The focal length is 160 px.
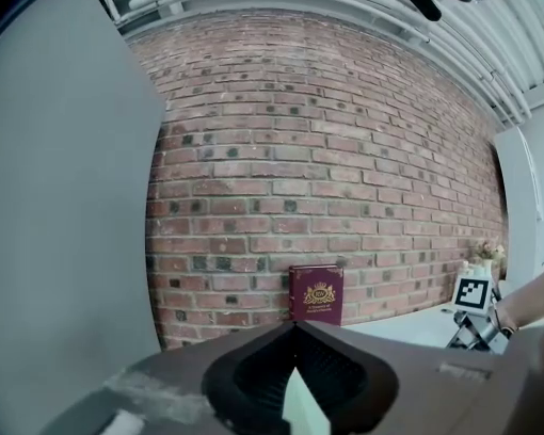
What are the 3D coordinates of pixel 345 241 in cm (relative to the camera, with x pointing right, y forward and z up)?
(23.2, 47.5, -7.4)

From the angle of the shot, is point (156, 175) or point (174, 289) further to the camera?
point (156, 175)

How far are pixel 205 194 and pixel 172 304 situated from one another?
37.2 cm

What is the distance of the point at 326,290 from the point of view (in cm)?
40.9

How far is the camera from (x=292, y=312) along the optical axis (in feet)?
1.31

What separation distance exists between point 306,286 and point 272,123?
1.744 ft

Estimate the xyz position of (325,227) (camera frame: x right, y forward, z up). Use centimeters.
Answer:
(16.7, 48.0, -3.0)

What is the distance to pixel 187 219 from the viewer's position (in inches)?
18.83

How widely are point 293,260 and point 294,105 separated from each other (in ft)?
1.78

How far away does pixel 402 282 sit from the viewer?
18.05 inches

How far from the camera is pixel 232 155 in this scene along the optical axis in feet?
1.65

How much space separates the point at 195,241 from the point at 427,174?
93.5 cm

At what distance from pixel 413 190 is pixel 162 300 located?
100.1 centimetres

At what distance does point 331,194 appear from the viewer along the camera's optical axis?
492mm

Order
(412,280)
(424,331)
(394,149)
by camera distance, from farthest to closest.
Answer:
(394,149)
(412,280)
(424,331)

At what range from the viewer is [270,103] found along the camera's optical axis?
0.53 m

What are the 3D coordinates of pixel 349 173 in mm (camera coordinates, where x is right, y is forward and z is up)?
(256, 501, 155)

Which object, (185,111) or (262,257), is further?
(185,111)

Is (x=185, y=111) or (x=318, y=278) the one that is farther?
(x=185, y=111)

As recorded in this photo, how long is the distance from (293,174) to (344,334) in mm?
471

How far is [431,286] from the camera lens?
0.45 m

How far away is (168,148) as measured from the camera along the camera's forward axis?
0.51m

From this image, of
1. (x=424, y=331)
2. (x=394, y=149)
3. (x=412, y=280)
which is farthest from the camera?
(x=394, y=149)
